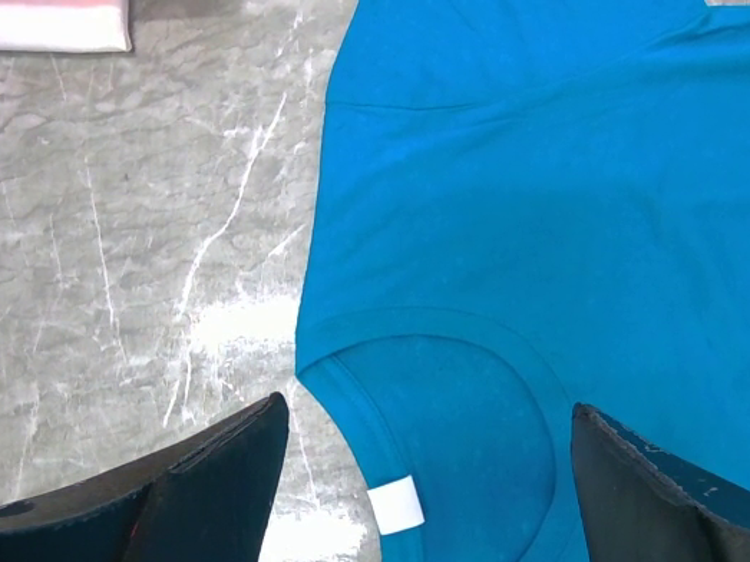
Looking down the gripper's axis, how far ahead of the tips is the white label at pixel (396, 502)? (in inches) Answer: 1.6in
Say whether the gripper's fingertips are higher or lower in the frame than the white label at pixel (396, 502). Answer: higher
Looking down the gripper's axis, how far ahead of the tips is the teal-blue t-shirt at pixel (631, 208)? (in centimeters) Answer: 17.4cm
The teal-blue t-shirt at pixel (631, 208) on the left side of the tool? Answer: no
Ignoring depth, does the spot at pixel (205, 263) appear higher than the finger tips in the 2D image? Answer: yes
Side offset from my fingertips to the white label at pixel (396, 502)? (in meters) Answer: 0.022m left
